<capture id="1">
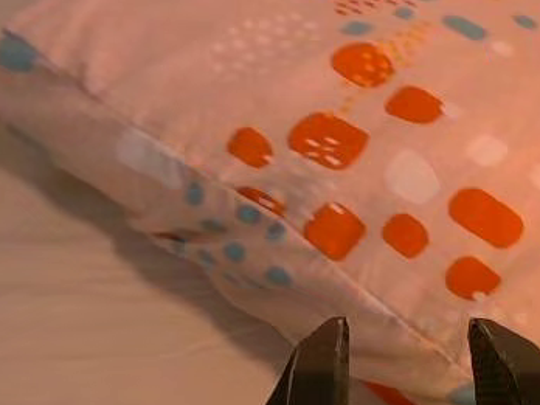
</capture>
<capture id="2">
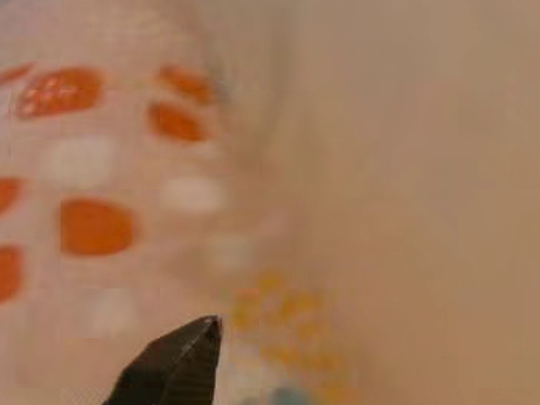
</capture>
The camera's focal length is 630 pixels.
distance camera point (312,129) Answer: 0.458 metres
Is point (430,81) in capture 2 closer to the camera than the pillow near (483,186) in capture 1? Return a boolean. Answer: False
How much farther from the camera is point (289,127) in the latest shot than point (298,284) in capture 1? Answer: 0.153 metres
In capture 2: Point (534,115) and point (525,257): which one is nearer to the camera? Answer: Point (525,257)
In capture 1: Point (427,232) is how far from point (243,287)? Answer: 0.113 metres
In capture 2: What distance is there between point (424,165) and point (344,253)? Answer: 0.080 metres
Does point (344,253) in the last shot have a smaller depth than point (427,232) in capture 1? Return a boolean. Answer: False
